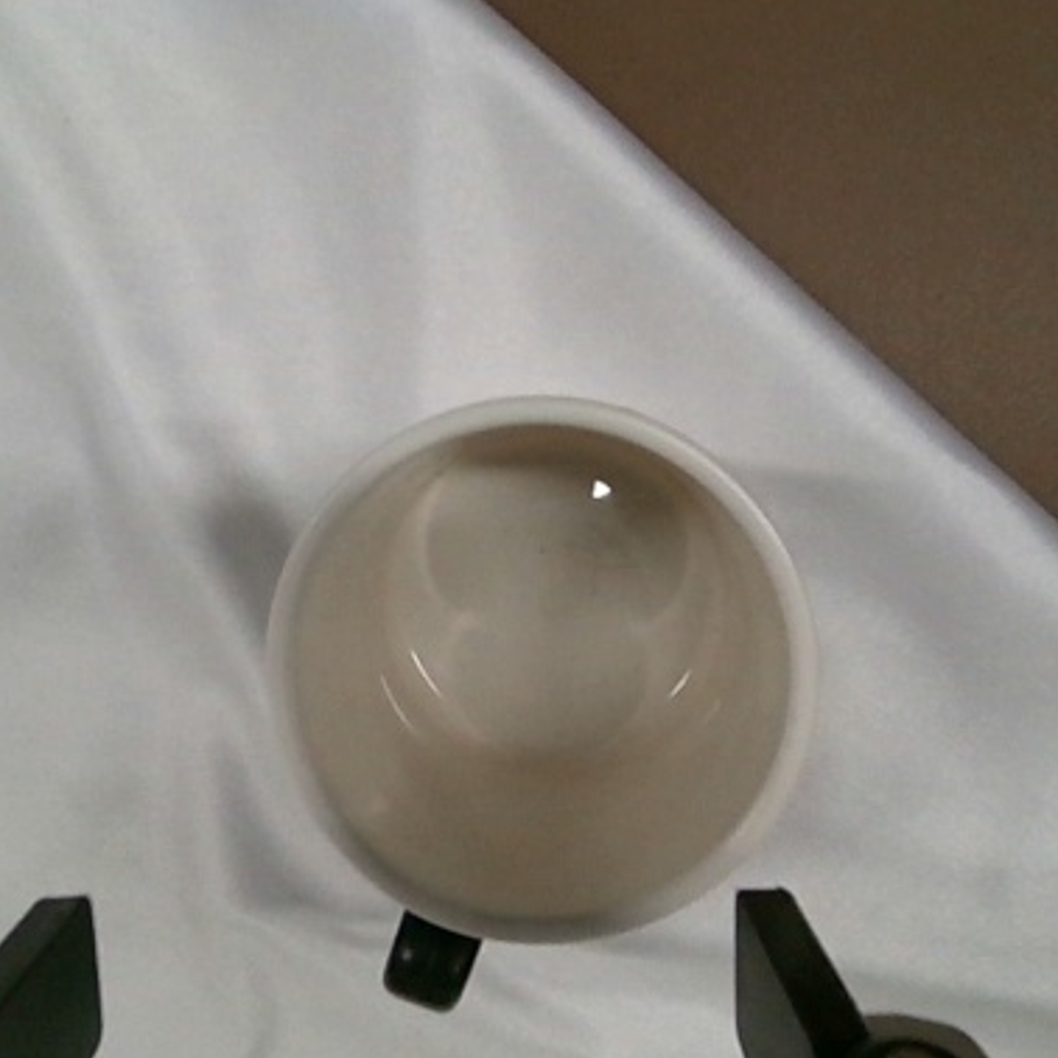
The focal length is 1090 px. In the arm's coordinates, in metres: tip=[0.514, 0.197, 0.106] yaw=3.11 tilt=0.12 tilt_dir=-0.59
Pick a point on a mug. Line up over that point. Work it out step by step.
Mug: pixel (541, 667)
Spot straight below the gripper: (474, 767)
Error right in the image ≈ 0.014 m
Error up in the image ≈ 0.020 m
Image right, in the arm's axes = (cos(yaw), sin(yaw)) = (cos(3.11), sin(3.11)) = (-1.000, 0.032)
Image up, in the arm's axes = (-sin(yaw), cos(yaw)) = (-0.032, -1.000)
Move = error right × image right + error up × image up = 0.014 × (-1.000, 0.032) + 0.020 × (-0.032, -1.000) = (-0.015, -0.020) m
Goal = tip + move = (0.514, 0.197) + (-0.015, -0.020) = (0.499, 0.177) m
Length of the move = √((-0.015)² + (-0.020)²) = 0.025 m
Lined up to begin with (within 0.02 m)? 0.025 ≥ 0.02, so no
